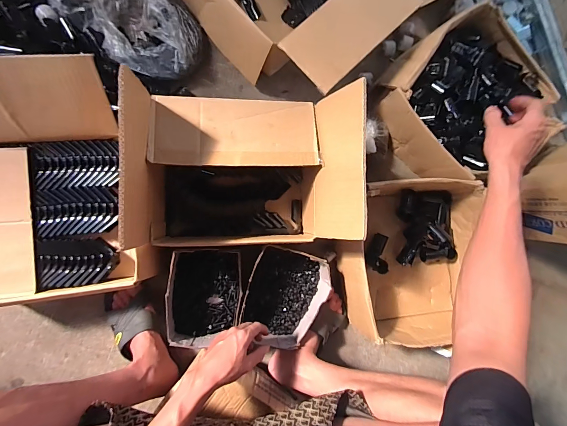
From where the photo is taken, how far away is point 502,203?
0.426 m

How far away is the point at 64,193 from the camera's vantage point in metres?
0.566

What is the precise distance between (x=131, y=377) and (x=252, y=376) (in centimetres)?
22.3

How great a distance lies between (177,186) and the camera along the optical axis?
2.183 ft

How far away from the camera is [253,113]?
58.1 cm

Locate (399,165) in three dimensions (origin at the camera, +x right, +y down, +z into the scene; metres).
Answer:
(0.296, -0.123, 0.779)

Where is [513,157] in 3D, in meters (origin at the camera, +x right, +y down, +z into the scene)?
(0.331, -0.080, 0.435)

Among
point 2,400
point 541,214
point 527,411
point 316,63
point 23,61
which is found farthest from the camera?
point 541,214

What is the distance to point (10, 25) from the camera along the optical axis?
602 mm

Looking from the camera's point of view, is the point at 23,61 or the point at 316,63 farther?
the point at 316,63

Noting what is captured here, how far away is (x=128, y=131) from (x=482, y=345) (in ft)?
1.783

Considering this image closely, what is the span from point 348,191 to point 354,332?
0.408m

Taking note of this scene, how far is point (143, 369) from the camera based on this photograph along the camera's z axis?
1.897 feet

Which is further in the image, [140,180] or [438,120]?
[438,120]

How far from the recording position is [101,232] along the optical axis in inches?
23.07

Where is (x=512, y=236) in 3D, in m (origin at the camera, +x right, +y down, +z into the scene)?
(0.311, 0.031, 0.410)

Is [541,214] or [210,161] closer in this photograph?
[210,161]

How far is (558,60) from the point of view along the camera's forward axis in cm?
78.2

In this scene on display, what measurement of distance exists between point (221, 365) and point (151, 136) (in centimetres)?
39.8

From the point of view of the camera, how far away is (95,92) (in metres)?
0.517

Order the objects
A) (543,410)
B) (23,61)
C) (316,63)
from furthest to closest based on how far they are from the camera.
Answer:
1. (543,410)
2. (316,63)
3. (23,61)

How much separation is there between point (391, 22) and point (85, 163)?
65.6 cm

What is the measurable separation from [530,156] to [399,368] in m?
0.580
